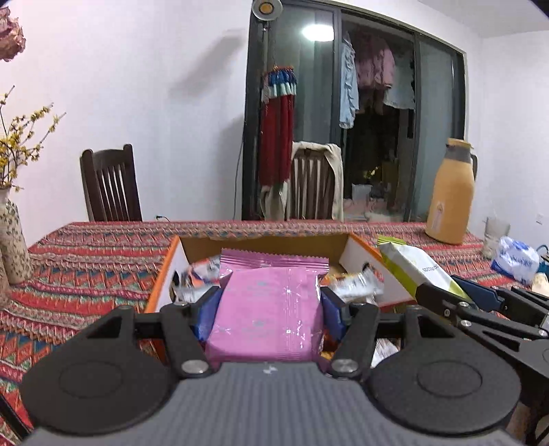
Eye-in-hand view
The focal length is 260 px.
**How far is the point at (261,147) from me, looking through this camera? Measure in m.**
The depth is 1.57 m.

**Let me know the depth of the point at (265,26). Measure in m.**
Around 1.32 m.

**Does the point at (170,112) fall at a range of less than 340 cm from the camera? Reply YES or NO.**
YES

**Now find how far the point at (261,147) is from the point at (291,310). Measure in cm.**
Estimated: 156 cm.

